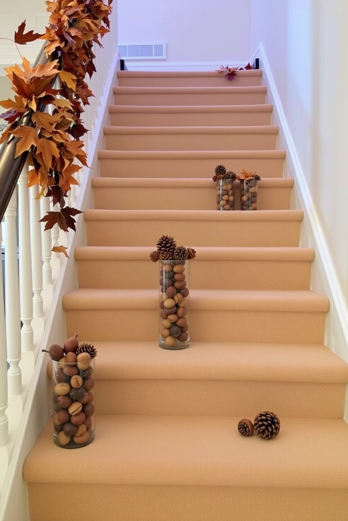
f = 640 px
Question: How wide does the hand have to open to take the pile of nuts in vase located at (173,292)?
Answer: 0.10 metres

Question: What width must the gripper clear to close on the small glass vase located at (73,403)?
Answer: 0.12 metres

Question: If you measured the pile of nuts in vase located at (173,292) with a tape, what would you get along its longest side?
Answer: 0.39 metres

